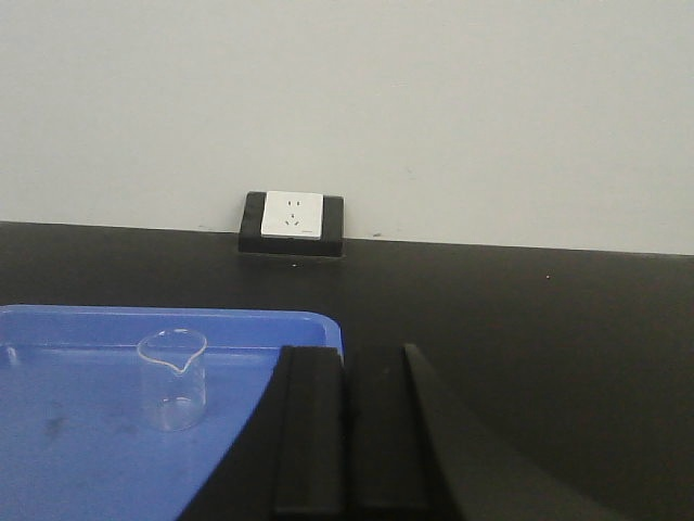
**Guess how far the bright blue plastic tray near column 64, row 456 is from the lens. (in centimetres) Round it.**
~36 cm

**Please tell me the depth of pixel column 554, row 132 as seen from the camera. (in centimetres) Round it.**
~79 cm

**distance from camera to pixel column 510, row 100? (in centimetres) Round it.**
~78 cm

**In terms of distance to the camera, which is greater: pixel column 595, row 437 or pixel column 618, row 28?**
Pixel column 618, row 28

**Pixel column 510, row 100 and the bright blue plastic tray near column 64, row 456: distance? (in centimetres) Round it.**
~69 cm

**what depth is pixel column 619, row 470 at
(in centimetres) Round it.**
~38 cm

**In this image, which is closer: pixel column 61, row 198 or pixel column 156, row 368?**
Pixel column 156, row 368

